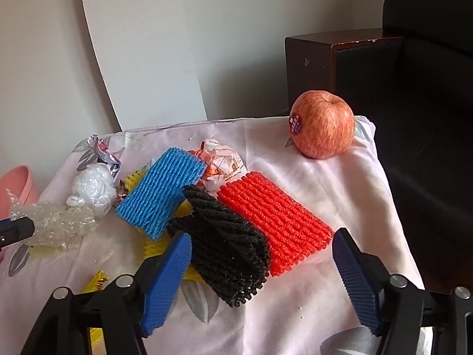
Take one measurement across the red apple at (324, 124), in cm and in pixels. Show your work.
Actual span ≈ 7.6 cm
Edges: (289, 124), (354, 124)
Span in the image = 354 - 289 = 65 px
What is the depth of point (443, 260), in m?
0.402
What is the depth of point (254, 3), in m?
0.864
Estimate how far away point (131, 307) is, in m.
0.062
